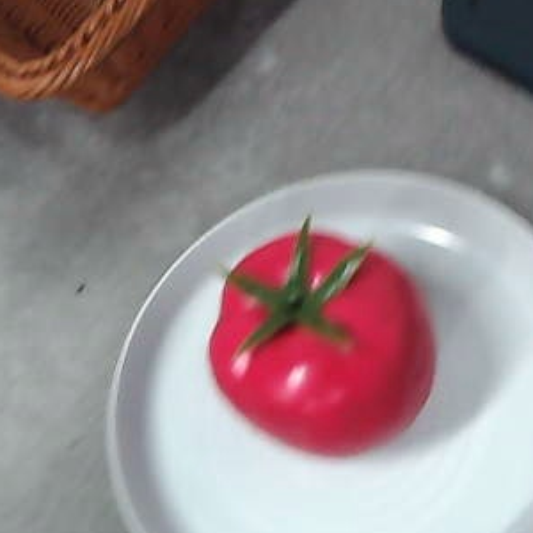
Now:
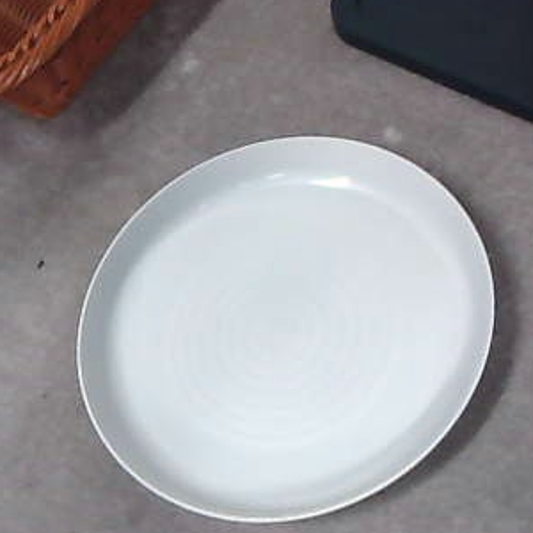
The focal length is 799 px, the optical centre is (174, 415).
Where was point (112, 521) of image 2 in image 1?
out of view
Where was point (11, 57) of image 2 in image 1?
[61, 55]
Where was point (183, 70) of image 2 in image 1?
[259, 68]
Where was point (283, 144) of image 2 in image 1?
[368, 182]
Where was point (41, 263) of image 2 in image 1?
[82, 287]
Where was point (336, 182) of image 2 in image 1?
[427, 232]
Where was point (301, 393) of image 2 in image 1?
[360, 488]
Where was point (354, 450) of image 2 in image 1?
out of view
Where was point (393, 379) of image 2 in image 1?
[472, 488]
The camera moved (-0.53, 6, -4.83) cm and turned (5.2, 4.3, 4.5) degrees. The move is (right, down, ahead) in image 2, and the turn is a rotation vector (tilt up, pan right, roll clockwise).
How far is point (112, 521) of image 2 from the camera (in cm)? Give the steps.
Match in image 1: out of view, so can't triangulate
Depth ≈ 36.4 cm
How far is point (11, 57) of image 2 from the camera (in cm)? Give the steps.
Match in image 1: (61, 55)
Lens distortion: small
Without the rotation = (61, 55) rotated by (-5.2, -4.3, -4.5) degrees = (-20, 146)
Shift in y = 146 − 57 = 89 px
Pixels from centre = 146 − 415 = -269 px
Depth = (focal length × move down − pixels from centre × move ahead) ÷ shift = (799 × 6 − (-269) × (-4.83)) ÷ 89 = (4794 − 1299.27) ÷ 89 = 3494.73 ÷ 89 = 39.3 cm
